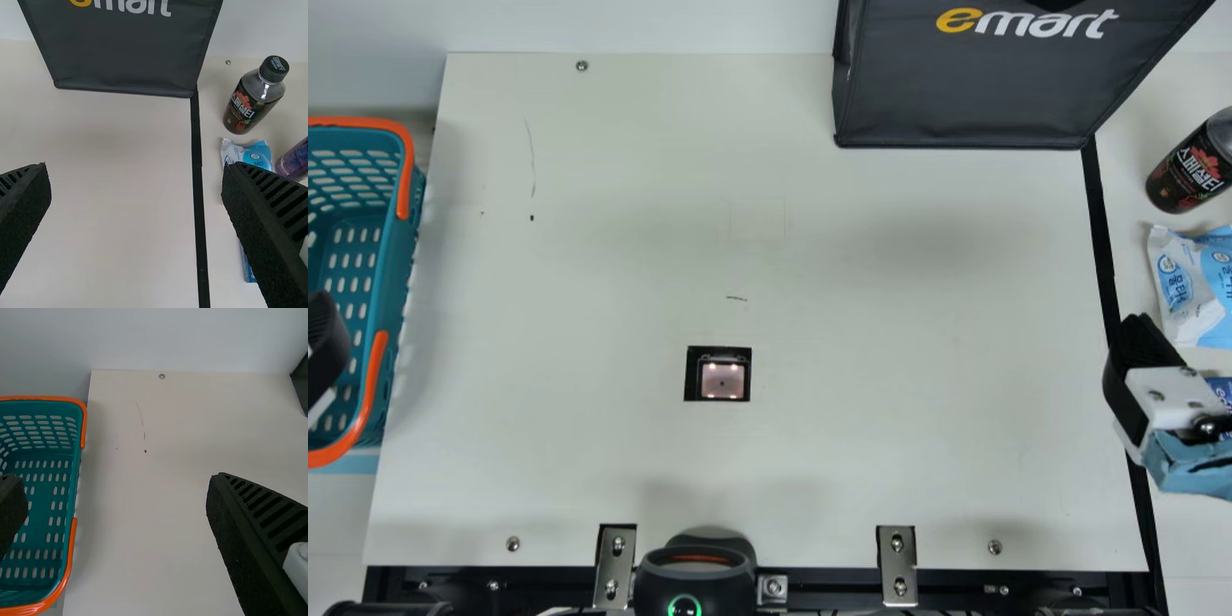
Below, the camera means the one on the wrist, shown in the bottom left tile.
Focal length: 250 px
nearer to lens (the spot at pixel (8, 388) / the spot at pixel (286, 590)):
The spot at pixel (286, 590).
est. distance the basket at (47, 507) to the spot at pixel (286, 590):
585 millimetres.
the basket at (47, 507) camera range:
570 millimetres.
